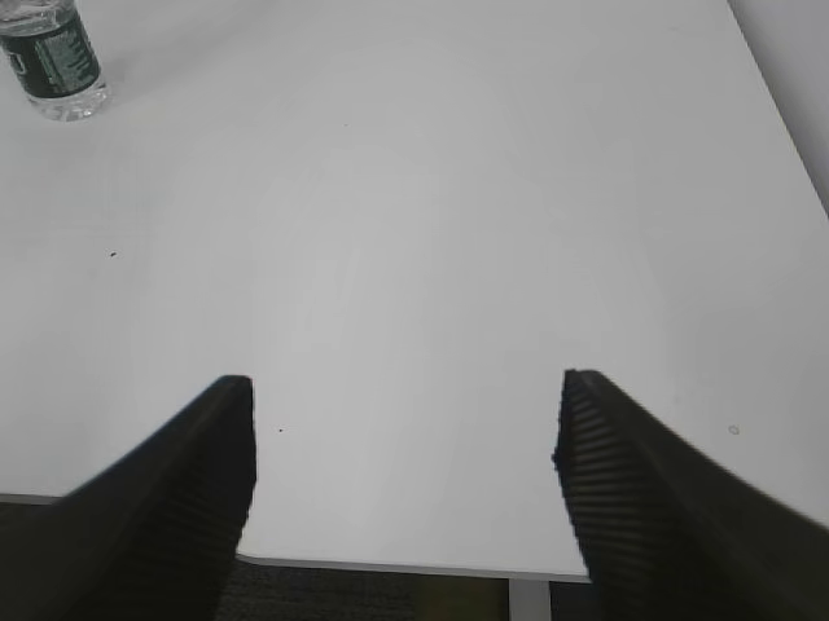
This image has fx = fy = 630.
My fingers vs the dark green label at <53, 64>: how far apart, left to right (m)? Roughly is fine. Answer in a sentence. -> With respect to the gripper tips, the lateral displacement of the dark green label at <53, 64> is 0.24 meters to the left.
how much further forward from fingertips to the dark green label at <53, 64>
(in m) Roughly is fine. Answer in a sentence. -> Moving straight along its axis, the tool tip reaches the level of the dark green label at <53, 64> after 0.38 meters.
